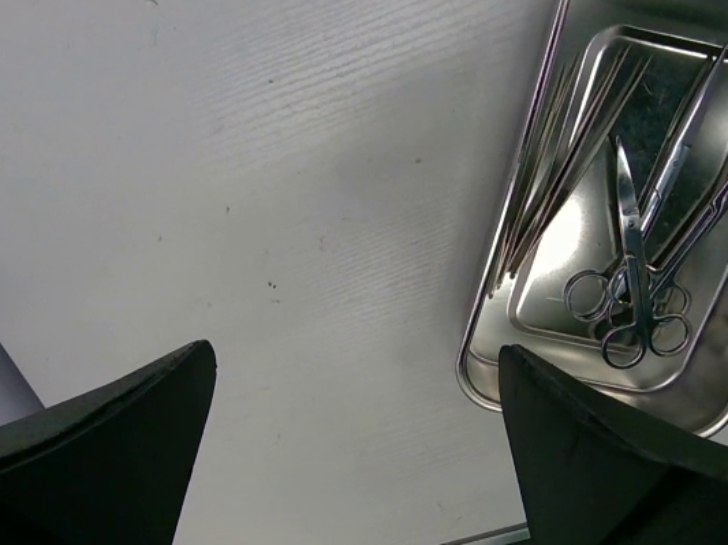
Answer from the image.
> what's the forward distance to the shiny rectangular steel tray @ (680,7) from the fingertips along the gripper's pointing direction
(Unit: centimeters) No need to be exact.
Something like 20 centimeters.
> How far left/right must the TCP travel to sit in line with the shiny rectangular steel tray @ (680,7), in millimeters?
I'd say 154 millimeters right.
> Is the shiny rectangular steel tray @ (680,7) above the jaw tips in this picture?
Yes.
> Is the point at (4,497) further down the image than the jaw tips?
Yes.
